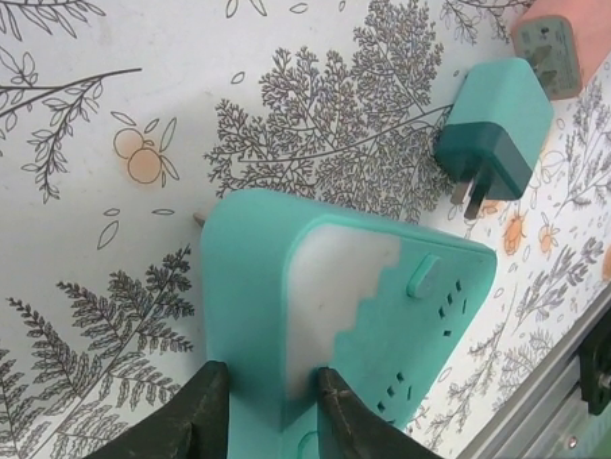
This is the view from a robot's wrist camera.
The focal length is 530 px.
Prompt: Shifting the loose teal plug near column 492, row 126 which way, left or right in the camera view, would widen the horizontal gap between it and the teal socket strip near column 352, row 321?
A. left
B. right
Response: B

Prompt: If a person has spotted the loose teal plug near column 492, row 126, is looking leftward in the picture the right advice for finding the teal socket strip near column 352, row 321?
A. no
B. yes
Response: B

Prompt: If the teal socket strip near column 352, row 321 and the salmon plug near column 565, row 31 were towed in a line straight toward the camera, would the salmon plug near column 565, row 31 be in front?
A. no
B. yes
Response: A

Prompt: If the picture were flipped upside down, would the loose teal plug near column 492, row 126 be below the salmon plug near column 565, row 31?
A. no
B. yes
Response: A

